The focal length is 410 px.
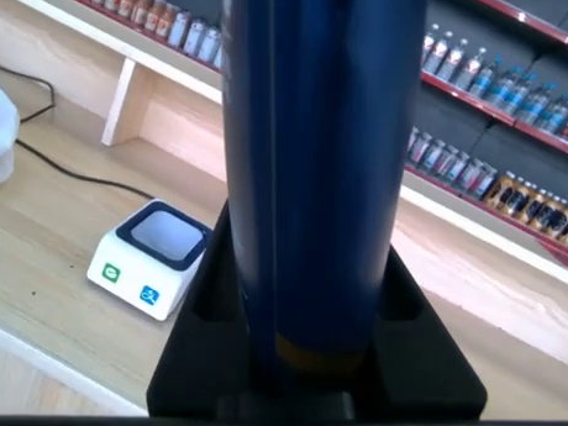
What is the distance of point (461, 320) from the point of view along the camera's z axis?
2.350ft

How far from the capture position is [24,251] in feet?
1.29

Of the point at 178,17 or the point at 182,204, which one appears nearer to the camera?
the point at 182,204

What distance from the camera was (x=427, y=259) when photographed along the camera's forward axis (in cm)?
74.3

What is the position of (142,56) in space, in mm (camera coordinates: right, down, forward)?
(-225, -249, 632)

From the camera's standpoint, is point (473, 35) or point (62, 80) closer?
point (62, 80)

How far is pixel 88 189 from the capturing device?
0.54 m

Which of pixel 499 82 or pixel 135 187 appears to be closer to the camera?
pixel 135 187

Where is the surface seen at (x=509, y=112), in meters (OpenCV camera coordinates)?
(1.079, -0.481, 2.002)

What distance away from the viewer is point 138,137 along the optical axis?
2.496 feet

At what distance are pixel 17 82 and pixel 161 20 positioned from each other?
1.52 meters

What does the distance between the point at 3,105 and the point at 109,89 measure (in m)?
0.27

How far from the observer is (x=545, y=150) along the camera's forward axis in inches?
85.10

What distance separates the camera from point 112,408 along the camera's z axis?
31.3 centimetres

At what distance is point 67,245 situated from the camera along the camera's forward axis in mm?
426

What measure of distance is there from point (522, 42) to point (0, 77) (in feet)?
7.15

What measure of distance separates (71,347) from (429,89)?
2.17 m

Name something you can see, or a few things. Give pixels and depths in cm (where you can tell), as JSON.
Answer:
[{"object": "pouch", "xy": [315, 154]}, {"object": "scanner", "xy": [152, 256], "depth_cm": 38.5}]
